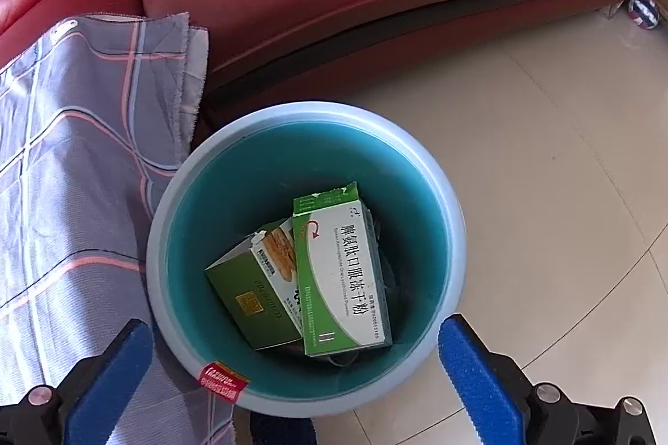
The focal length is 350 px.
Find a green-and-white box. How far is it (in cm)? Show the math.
Pixel: (340, 284)
Opposite edges: (297, 274), (379, 263)
Span in pixels = √((379 - 297)² + (274 - 263)²) = 83 px
True span ≈ 7.7 cm
Depth = focal length × true span / span in pixels = 350 × 7.7 / 83 = 32.5 cm
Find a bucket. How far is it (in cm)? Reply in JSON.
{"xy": [242, 181], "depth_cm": 33.0}
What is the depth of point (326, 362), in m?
0.35
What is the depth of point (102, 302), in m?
0.20
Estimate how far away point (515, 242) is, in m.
0.61
